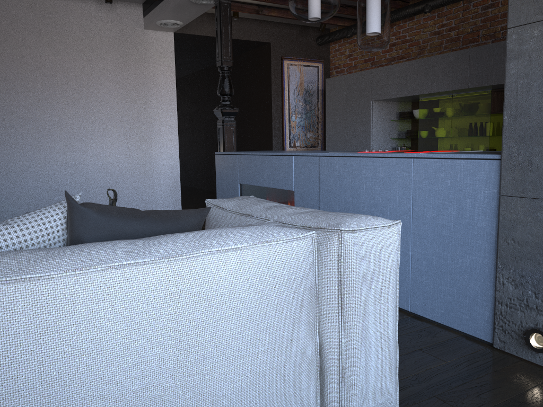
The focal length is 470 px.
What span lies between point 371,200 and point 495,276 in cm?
82

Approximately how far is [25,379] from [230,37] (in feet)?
13.8

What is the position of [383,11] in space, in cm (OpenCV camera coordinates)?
(65, -113, 273)

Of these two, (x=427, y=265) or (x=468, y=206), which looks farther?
(x=427, y=265)

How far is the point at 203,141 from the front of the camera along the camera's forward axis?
9.61m

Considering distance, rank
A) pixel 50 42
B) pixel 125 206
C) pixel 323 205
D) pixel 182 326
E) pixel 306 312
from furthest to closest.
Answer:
pixel 125 206, pixel 50 42, pixel 323 205, pixel 306 312, pixel 182 326

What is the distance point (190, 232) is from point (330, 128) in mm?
5539

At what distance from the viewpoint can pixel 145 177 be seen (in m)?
6.30

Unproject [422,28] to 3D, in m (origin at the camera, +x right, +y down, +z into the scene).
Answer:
(1.92, -2.26, 5.97)

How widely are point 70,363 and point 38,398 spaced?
9 cm

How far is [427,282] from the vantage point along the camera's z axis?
236 centimetres

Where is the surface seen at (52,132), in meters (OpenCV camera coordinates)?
(-2.64, -0.90, 5.67)

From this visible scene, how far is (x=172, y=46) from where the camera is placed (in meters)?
6.30

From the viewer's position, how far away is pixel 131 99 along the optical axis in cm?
610

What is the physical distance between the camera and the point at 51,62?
559 centimetres

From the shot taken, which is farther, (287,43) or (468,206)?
(287,43)

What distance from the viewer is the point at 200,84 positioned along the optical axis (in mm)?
9509

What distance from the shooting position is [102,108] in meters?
5.93

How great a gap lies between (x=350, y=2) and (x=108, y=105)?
3405 mm

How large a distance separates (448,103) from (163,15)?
343 centimetres

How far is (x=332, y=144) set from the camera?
261 inches

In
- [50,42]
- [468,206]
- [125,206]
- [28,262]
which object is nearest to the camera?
[28,262]

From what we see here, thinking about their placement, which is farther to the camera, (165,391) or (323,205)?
(323,205)
